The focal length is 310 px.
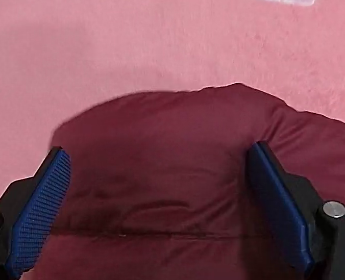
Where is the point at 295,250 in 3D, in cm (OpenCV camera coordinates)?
(3.2, 3.0, 7.5)

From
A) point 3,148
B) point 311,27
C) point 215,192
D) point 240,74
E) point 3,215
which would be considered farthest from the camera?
point 311,27

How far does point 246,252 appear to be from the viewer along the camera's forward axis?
10.6 centimetres

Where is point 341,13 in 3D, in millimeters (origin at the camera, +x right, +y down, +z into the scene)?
(209, -141, 320)

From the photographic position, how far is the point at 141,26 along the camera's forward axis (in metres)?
0.286

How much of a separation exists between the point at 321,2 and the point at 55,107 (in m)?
0.321

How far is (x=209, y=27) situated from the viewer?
0.960ft

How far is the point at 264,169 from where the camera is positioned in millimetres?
103

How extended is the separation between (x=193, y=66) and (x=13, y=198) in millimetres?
215

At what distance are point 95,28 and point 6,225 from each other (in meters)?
0.246

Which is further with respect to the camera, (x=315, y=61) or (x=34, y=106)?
(x=315, y=61)

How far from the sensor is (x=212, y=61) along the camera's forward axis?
27.4cm

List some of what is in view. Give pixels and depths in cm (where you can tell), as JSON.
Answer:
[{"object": "pink blanket", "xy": [54, 19], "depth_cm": 28.1}, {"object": "maroon quilted puffer jacket", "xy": [157, 193]}]

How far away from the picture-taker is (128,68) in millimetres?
264

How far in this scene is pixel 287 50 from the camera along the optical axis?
0.946 feet

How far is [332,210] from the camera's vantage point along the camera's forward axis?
0.077m

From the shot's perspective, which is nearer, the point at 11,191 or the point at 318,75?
the point at 11,191

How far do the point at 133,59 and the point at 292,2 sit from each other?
0.202 meters
